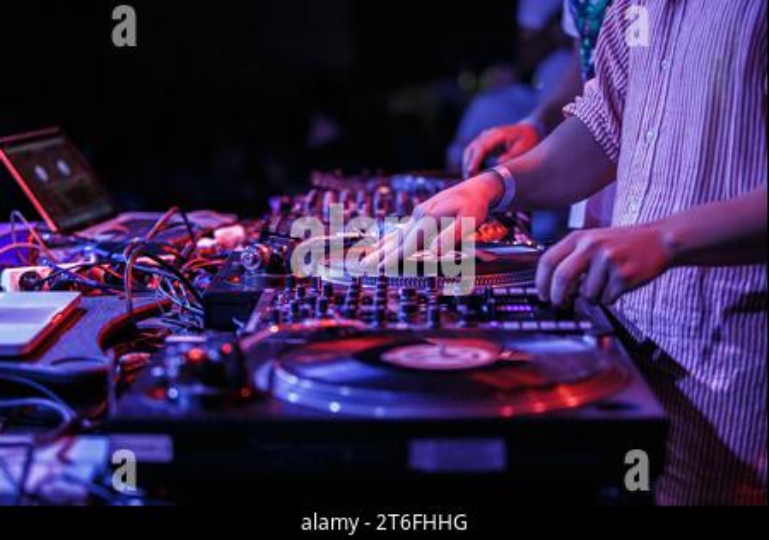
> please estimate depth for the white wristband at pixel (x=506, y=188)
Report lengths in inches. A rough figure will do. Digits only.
86
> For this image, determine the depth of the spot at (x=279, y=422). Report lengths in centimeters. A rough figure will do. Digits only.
152
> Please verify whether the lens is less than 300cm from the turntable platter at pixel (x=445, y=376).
yes
